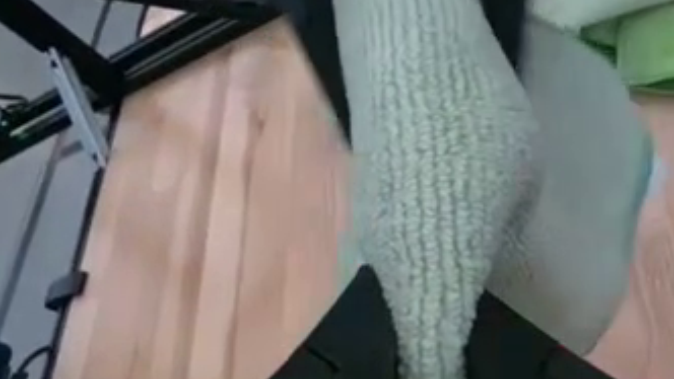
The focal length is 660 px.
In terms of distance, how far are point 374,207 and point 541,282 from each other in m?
0.053

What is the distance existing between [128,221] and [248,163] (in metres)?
0.161

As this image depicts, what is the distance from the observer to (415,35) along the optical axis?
11.1 cm

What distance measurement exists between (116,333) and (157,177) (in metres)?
0.176

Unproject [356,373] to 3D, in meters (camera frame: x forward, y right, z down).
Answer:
(0.068, 0.002, 0.019)

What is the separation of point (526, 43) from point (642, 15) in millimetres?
337

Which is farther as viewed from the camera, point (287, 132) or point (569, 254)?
point (287, 132)

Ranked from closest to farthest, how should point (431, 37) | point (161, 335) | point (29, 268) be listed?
point (431, 37), point (161, 335), point (29, 268)

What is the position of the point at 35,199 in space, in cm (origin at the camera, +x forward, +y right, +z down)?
(257.2, -118.6, 3.9)

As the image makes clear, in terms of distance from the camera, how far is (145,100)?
2.642 feet

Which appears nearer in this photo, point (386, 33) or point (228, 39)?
point (386, 33)

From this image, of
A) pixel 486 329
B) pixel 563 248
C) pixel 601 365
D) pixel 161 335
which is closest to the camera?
pixel 486 329

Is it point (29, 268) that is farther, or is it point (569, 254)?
point (29, 268)

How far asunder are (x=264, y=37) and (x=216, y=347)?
1.160 ft

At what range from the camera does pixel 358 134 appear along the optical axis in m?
0.107

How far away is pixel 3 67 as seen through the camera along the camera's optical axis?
10.746 feet

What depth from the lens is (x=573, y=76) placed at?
155 millimetres

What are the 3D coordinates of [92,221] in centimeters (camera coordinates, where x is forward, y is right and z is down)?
(73.2, -27.3, 3.6)

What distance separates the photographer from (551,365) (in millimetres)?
69

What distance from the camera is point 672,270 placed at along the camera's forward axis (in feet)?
1.193

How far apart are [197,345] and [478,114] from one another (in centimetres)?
48.1

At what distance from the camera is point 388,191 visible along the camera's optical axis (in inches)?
3.83

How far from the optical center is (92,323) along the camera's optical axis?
2.099 ft
